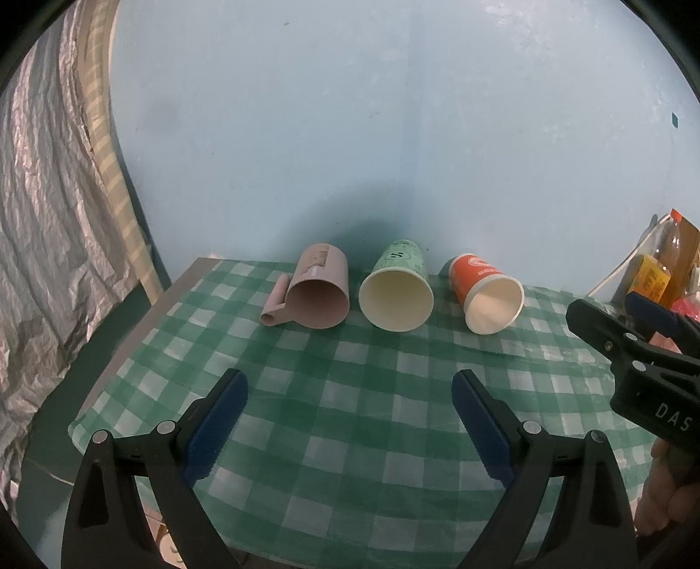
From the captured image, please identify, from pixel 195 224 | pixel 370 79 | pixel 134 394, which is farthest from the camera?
pixel 195 224

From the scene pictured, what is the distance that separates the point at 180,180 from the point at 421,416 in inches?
19.96

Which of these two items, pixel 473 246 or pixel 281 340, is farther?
pixel 473 246

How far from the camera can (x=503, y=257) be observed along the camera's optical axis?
390 mm

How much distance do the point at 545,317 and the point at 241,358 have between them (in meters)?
0.454

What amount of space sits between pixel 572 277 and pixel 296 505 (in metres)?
0.556

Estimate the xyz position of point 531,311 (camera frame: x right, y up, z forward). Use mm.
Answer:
(300, -27, 368)

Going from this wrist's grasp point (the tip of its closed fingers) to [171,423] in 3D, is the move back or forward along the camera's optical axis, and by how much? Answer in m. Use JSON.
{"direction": "back", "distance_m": 0.066}

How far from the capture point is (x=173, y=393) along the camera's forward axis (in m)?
0.235

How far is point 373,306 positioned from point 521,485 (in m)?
0.287

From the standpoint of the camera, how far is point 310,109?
296 mm

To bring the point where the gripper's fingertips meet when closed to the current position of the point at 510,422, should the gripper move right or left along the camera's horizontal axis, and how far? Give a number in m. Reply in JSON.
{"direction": "right", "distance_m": 0.053}

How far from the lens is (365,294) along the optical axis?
0.318m

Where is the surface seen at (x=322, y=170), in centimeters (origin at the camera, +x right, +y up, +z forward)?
(-3.6, 17.5, 34.9)

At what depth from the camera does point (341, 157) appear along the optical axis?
1.101 ft

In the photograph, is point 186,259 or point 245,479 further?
point 186,259

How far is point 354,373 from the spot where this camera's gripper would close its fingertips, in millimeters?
154

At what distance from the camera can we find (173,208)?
0.410 metres

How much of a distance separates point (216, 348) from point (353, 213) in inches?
10.44

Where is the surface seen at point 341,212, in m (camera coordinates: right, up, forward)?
(-0.010, 0.122, 0.386)

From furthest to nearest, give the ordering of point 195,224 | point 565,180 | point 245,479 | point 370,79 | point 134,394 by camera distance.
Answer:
point 195,224, point 565,180, point 370,79, point 134,394, point 245,479

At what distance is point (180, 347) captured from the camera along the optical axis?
28.7 centimetres

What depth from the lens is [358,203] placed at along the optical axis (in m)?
0.374

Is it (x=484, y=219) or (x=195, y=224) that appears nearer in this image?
(x=484, y=219)

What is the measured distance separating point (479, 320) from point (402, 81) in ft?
1.088

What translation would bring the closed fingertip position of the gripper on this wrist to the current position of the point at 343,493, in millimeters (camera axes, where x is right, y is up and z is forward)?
(-4, -127, 46)

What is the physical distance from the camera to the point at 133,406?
0.210 metres
